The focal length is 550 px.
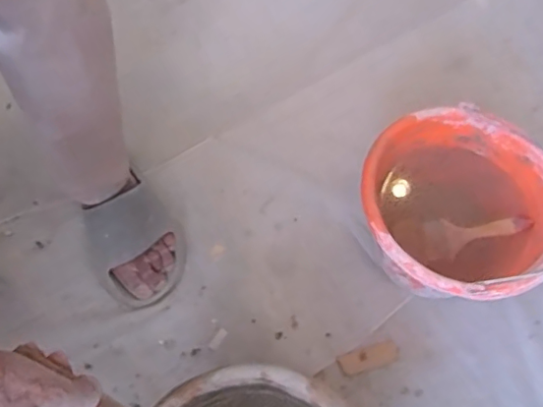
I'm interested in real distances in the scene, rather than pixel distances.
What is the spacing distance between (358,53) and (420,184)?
304mm

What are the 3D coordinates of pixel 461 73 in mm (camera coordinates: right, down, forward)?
(315, -216, 907)

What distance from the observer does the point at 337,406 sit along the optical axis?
0.517m

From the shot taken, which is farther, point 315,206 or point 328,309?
point 315,206

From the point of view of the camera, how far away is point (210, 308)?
72.8cm

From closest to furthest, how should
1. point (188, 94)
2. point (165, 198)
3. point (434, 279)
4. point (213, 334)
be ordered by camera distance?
1. point (434, 279)
2. point (213, 334)
3. point (165, 198)
4. point (188, 94)

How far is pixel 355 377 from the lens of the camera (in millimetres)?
691

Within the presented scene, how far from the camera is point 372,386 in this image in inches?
27.01

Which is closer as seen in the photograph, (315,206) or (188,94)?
(315,206)

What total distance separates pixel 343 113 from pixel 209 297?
35.6 cm

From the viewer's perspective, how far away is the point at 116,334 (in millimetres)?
711

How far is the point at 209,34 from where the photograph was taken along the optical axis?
3.117 ft

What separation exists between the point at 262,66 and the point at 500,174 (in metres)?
0.421

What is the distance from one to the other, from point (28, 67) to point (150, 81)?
446 millimetres

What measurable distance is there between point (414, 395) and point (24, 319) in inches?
19.95

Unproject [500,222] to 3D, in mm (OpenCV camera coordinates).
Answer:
(283, 24, 678)

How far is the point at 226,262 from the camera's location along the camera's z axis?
758mm

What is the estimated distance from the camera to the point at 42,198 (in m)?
0.794

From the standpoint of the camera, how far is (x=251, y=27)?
955 millimetres

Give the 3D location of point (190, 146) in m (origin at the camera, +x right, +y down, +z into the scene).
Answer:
(-0.124, -0.086, 0.838)

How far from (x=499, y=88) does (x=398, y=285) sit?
397 millimetres

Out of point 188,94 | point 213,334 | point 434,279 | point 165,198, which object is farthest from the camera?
point 188,94
